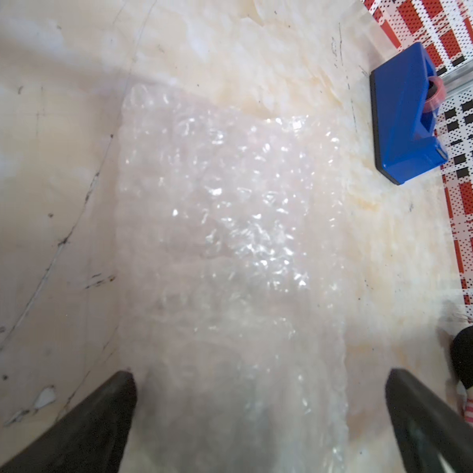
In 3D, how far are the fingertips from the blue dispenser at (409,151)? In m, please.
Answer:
approximately 0.313 meters
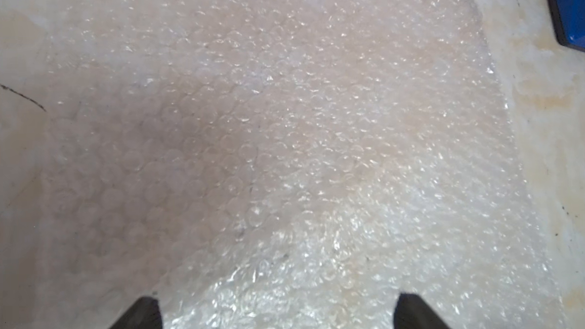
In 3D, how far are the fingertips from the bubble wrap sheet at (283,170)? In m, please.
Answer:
approximately 0.090 meters
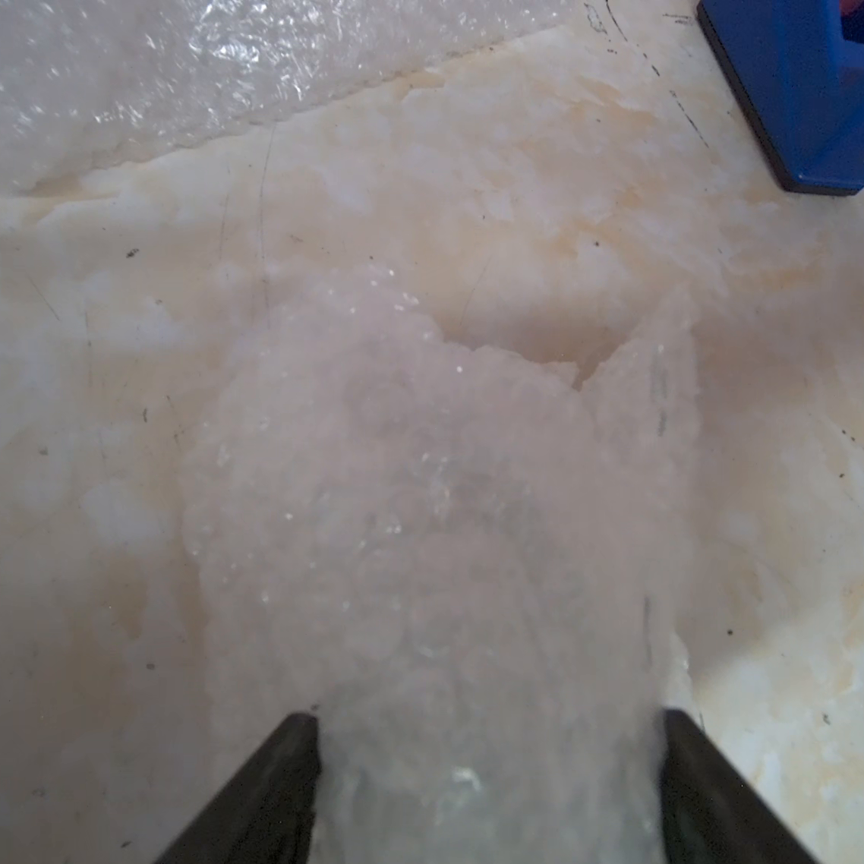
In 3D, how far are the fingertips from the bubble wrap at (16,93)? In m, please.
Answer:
approximately 0.184 meters
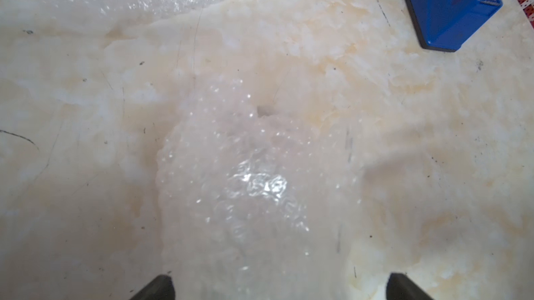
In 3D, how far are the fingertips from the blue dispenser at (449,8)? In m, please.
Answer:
approximately 0.339 meters
